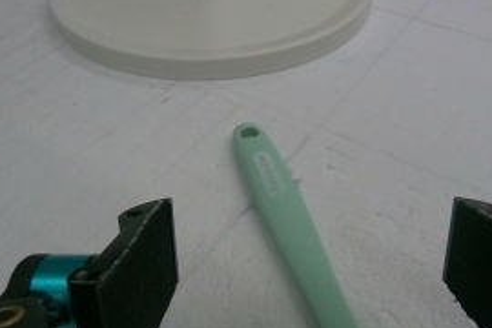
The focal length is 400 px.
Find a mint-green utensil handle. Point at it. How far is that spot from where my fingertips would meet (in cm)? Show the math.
Where the fingertips would meet: pixel (301, 230), depth ~ 11.2 cm
Mint-green utensil handle: pixel (279, 203), depth ~ 15.2 cm
Forward = object depth - fingertip depth = 15.2 - 11.2 = 4.0 cm
Right of the fingertips ~ -0.5 cm
Down from the fingertips ~ -0.8 cm
Total distance = sqrt(forward**2 + right**2 + down**2) = sqrt(4.0**2 + (-0.5)**2 + (-0.8)**2) = 4.1 cm
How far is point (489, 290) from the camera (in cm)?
8.4
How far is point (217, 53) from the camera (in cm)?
20.1
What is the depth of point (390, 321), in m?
0.127
